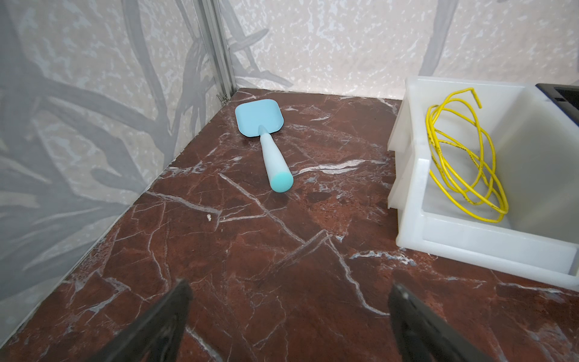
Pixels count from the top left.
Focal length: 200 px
Determine the vertical component, in the gripper camera image, of the white bin seen at 525,134's offset from the gripper's pointing line. (in millimeters) Answer in a sentence.
Answer: According to the wrist camera, the white bin seen at 525,134 sits relative to the claw's center line at 38 mm up.
whats the distance gripper tips -> the light-blue scoop seen at 258,115
(in millimeters) Answer in a sentence.
Answer: Right now, the light-blue scoop seen at 258,115 is 275 mm from the gripper tips.
Depth of the white bin seen at 525,134 from the viewer in millimeters? Answer in a sentence.
Answer: The distance from the camera to the white bin seen at 525,134 is 192 mm.
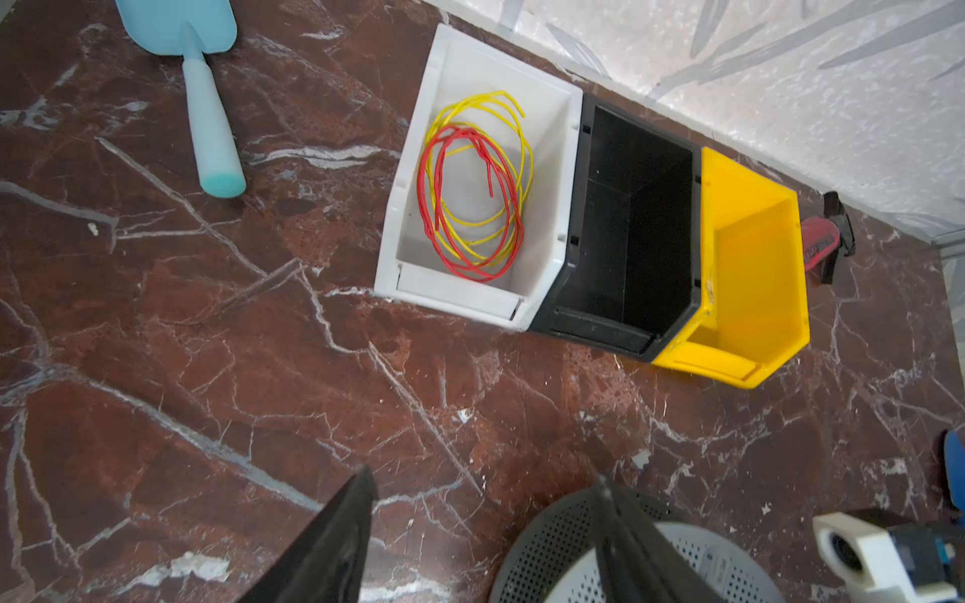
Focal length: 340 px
Determine the vertical component, in the gripper camera image, of the white open-fronted plastic bin seen at 467,68's offset from the gripper's pointing line. (in millimeters) Answer in a sentence.
Answer: According to the wrist camera, the white open-fronted plastic bin seen at 467,68 sits relative to the claw's center line at 120 mm up.
whats the distance gripper tips -> the yellow bin seen at 745,331
(in millimeters) Answer in a sentence.
Answer: Right now, the yellow bin seen at 745,331 is 362 mm from the gripper tips.
Depth of the white open-fronted plastic bin seen at 467,68 from the viewer in millimeters? Answer in a sentence.
Answer: The distance from the camera to the white open-fronted plastic bin seen at 467,68 is 256 mm.
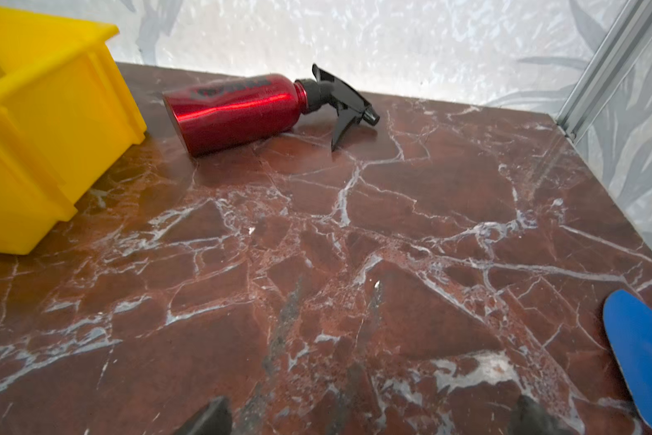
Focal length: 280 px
Determine the vertical component, in the gripper camera image, of the yellow bin seen at 61,120's offset from the gripper's pointing line. (in millimeters) Answer in a sentence.
Answer: According to the wrist camera, the yellow bin seen at 61,120 sits relative to the claw's center line at 75 mm up.
Depth of the yellow bin seen at 61,120 from the viewer in millimeters? Answer in a sentence.
Answer: The distance from the camera to the yellow bin seen at 61,120 is 185 mm.
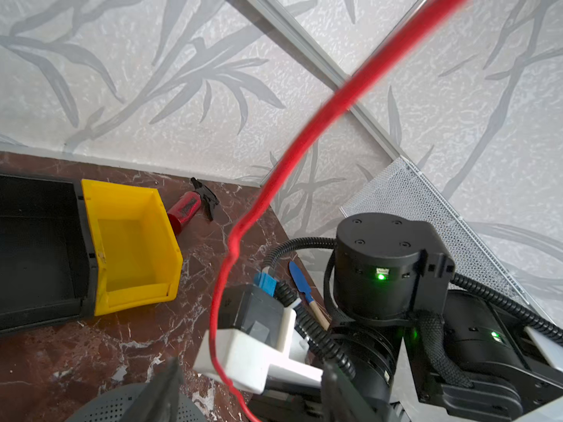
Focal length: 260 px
Depth of the smooth plastic yellow bin seen at 137,251 from the viewer in millimeters? Answer in a sentence.
Answer: The distance from the camera to the smooth plastic yellow bin seen at 137,251 is 463 mm.
